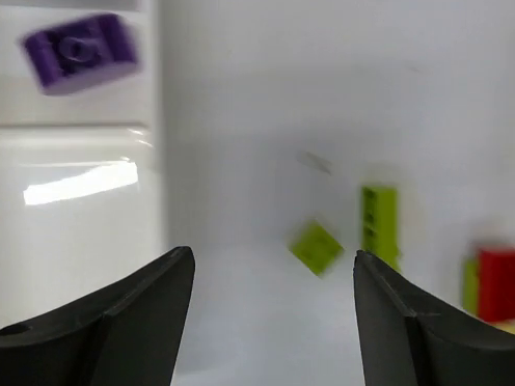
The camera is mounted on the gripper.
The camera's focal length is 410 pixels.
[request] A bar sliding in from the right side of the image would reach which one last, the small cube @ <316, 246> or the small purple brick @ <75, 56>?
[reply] the small purple brick
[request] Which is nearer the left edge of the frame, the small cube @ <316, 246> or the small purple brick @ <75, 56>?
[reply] the small purple brick
